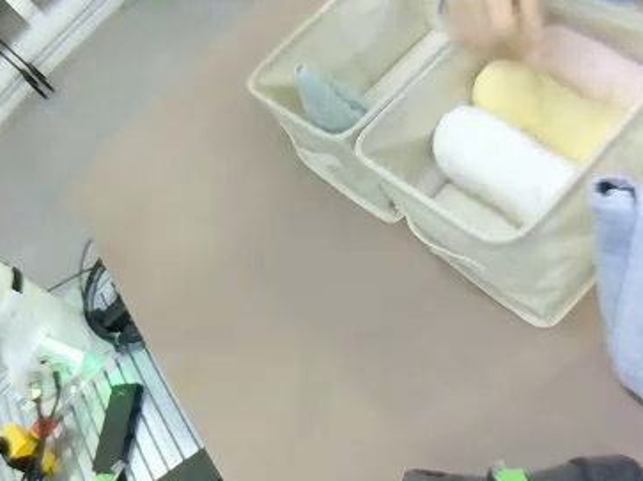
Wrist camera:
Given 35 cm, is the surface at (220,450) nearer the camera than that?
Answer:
No
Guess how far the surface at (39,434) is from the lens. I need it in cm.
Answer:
96.9 cm
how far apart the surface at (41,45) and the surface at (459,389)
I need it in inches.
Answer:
162.8 in
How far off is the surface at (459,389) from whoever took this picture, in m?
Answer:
0.574 m
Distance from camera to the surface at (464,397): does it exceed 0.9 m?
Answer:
No
